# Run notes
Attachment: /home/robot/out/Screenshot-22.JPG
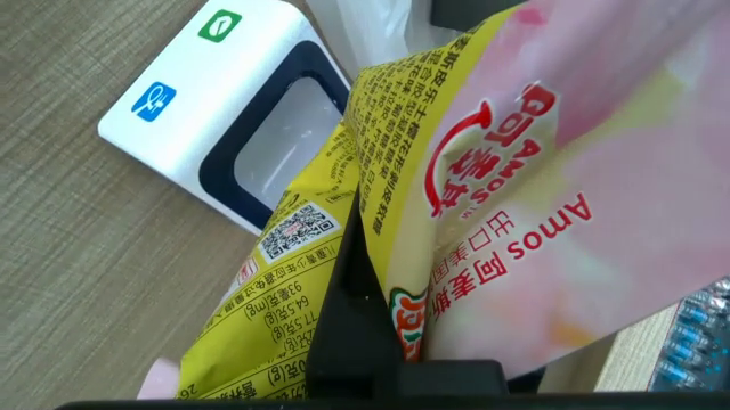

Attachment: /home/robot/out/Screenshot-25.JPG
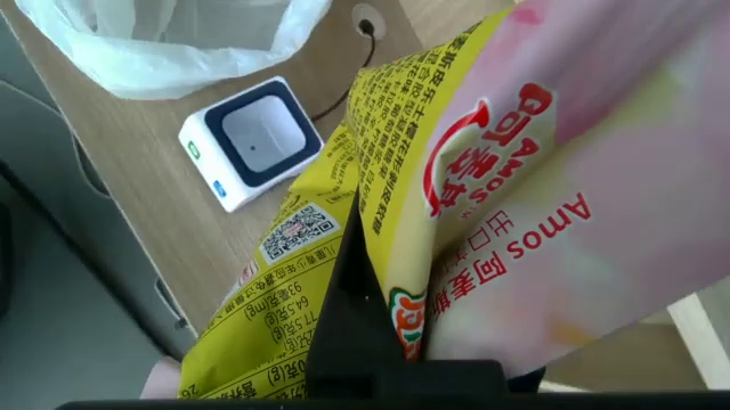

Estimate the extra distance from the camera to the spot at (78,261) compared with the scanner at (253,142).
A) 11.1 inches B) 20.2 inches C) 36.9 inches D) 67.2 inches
B

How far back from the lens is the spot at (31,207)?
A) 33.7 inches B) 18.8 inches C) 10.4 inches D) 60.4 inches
A

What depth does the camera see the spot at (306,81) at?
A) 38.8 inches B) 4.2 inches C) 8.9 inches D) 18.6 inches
D

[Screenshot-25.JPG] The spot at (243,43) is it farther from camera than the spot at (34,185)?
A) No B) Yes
A

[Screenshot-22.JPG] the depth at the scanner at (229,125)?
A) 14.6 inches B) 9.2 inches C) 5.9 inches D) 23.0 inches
C

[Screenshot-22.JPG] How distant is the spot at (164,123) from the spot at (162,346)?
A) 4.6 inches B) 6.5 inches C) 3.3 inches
B

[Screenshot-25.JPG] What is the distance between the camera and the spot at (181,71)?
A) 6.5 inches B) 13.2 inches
B

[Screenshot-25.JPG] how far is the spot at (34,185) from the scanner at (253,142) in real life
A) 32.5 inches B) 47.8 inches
A

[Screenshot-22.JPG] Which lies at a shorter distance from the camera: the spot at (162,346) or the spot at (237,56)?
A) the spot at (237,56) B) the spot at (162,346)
A

